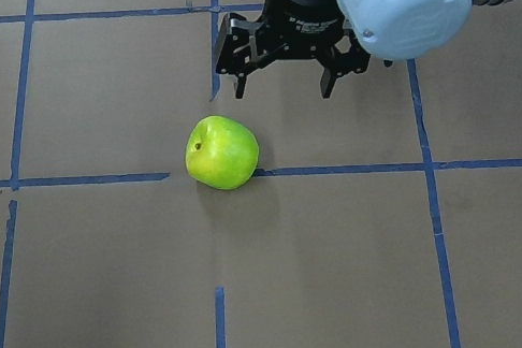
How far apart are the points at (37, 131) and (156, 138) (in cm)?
14.8
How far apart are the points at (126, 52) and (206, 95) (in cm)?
12.1
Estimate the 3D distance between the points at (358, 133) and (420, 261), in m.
0.171
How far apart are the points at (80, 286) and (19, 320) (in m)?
0.075
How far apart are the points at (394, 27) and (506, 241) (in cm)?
44.8
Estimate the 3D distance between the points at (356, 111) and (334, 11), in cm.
28.7
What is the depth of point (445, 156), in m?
0.875
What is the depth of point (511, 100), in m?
0.904
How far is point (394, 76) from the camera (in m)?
0.928
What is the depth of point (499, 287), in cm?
81.1
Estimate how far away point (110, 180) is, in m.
0.887
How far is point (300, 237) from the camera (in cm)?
84.5
